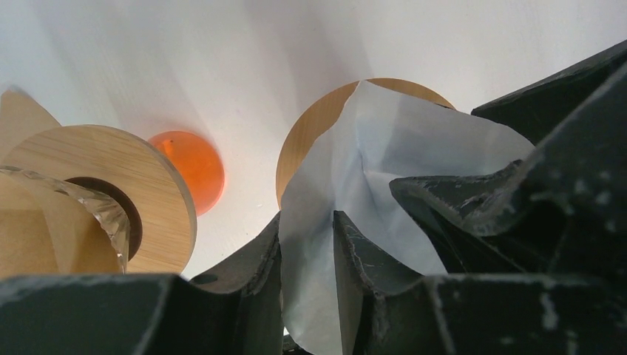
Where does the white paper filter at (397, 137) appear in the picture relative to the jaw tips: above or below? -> above
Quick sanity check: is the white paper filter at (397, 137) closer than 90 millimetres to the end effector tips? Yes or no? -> yes
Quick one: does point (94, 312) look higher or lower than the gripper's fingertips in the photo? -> lower
